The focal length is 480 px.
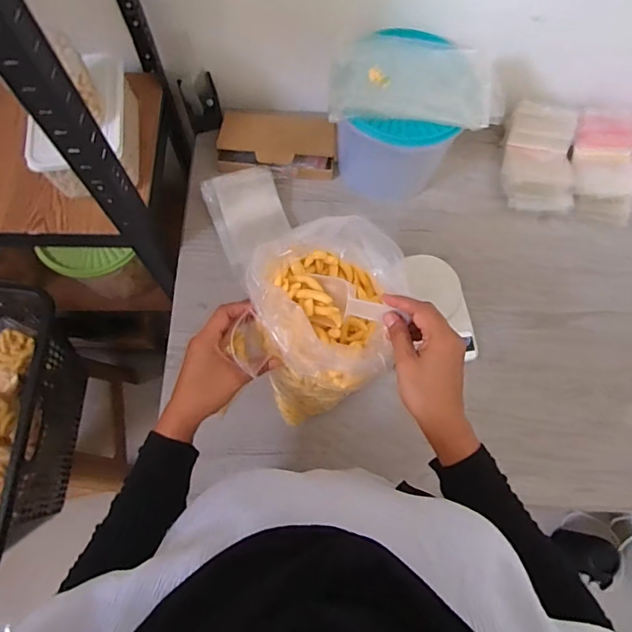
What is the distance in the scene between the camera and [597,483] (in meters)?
0.715

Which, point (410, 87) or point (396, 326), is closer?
point (396, 326)

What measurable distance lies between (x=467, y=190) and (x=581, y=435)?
0.452 metres

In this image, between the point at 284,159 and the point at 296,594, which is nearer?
the point at 296,594

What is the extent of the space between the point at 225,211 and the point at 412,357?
1.578 ft

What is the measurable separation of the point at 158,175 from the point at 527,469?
742 millimetres

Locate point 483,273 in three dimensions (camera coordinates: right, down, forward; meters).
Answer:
(0.276, -0.071, 0.797)

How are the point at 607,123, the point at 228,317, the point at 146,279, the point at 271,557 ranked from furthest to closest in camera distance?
1. the point at 146,279
2. the point at 607,123
3. the point at 228,317
4. the point at 271,557

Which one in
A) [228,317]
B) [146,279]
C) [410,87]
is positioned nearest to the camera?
[228,317]

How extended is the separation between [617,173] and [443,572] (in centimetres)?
86.2

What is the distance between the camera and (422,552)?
309 mm

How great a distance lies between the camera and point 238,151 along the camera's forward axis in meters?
0.847

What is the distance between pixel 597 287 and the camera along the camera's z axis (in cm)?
80.1

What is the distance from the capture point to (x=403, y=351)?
47.0 cm

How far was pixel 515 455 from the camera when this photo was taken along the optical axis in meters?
0.722

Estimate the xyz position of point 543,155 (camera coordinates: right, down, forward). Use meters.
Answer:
(0.406, -0.287, 0.860)

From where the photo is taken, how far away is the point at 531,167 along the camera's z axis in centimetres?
84.7

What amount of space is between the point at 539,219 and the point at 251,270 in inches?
24.22

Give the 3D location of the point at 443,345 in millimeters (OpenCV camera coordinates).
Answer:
(118, 27, 449)

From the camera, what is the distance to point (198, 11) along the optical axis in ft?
2.386

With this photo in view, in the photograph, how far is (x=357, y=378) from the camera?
51.9 centimetres

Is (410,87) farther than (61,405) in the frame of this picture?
No

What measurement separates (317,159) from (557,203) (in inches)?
16.74
